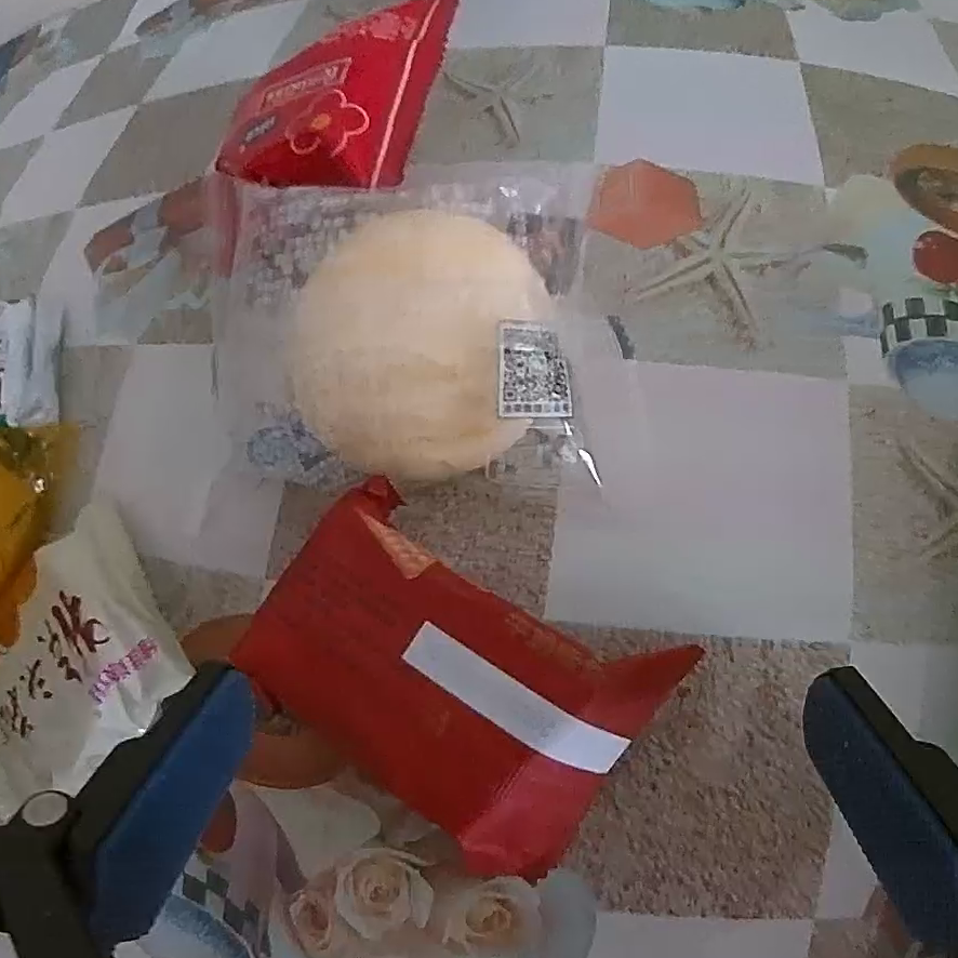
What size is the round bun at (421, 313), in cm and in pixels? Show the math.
Physical size ≈ 5.4 cm
Edges: (389, 475), (442, 212)
Size in the image = √((442 - 389)² + (475 - 212)²) = 268 px
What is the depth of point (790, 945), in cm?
10.8
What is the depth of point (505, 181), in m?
0.176
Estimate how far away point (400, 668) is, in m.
0.114
